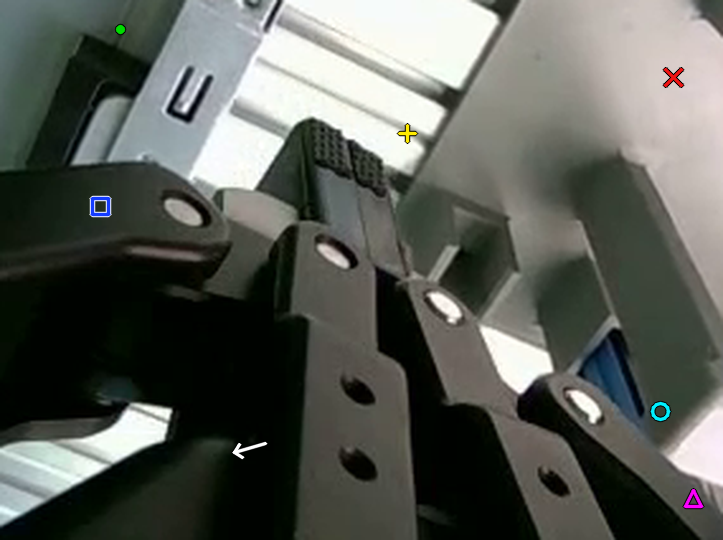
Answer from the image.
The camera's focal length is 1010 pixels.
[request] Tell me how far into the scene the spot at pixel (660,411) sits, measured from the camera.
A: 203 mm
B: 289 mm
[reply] B: 289 mm
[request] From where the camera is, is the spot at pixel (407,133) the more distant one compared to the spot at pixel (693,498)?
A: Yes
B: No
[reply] A: Yes
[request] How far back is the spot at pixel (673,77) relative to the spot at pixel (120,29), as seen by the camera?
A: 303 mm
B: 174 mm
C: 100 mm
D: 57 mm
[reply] B: 174 mm
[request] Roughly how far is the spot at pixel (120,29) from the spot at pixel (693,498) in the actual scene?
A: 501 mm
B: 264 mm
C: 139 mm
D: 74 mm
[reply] C: 139 mm
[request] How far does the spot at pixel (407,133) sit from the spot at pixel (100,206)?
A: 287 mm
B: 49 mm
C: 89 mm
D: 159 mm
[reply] A: 287 mm
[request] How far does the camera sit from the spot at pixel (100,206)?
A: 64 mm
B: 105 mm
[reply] B: 105 mm
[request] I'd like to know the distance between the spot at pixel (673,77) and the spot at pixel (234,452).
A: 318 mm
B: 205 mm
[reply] A: 318 mm
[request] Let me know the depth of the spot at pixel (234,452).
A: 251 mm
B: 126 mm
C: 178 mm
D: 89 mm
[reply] D: 89 mm
